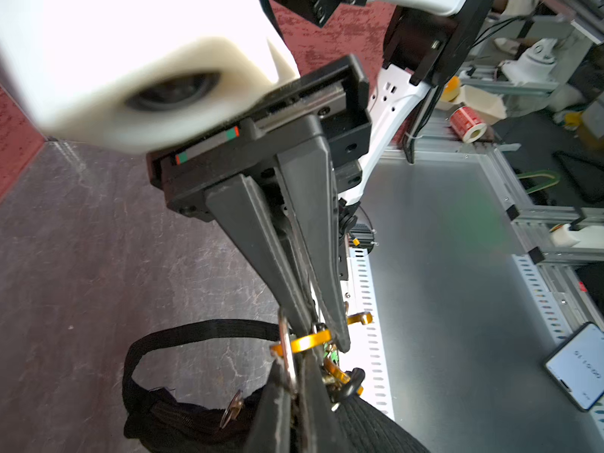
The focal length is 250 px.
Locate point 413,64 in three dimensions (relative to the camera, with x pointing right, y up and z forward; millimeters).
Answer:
(139, 190, 322)

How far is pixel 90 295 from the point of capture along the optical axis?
0.468 m

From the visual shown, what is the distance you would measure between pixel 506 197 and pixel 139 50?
0.859 metres

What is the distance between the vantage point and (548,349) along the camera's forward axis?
0.490 metres

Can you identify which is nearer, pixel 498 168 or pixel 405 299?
pixel 405 299

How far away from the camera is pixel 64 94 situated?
3.3 cm

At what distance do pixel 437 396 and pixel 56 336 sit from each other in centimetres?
65.7

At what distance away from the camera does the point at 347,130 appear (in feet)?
0.389

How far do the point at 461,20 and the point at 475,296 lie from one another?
1.516ft

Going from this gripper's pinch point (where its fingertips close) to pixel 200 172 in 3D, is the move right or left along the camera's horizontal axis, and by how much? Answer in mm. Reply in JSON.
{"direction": "left", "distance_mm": 39}

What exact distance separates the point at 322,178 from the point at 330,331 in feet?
0.188

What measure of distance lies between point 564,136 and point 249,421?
3100 millimetres

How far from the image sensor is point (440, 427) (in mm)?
412

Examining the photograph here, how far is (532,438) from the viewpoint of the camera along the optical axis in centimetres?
41.8

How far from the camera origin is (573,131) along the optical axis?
2213 millimetres

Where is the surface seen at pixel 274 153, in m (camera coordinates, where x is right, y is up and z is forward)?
(-0.011, 0.026, 0.097)

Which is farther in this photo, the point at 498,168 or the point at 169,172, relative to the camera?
the point at 498,168

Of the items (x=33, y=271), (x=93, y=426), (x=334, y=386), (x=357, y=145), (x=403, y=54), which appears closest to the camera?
(x=334, y=386)

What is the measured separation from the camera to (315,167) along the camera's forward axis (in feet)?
0.314

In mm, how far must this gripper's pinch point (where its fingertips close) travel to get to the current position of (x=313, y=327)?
17

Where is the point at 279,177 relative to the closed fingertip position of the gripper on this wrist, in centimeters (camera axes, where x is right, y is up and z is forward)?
(-0.6, 6.7, 0.3)

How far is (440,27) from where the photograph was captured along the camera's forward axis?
293mm

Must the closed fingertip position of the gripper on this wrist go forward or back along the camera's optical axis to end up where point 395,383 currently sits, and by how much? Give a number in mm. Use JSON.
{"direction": "forward", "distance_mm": 341}

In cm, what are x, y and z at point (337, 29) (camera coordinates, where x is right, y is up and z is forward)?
(7.3, 38.7, 53.2)

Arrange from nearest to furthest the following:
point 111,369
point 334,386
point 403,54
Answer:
point 334,386 → point 403,54 → point 111,369

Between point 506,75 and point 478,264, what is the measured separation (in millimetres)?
820

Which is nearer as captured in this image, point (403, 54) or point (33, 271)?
point (403, 54)
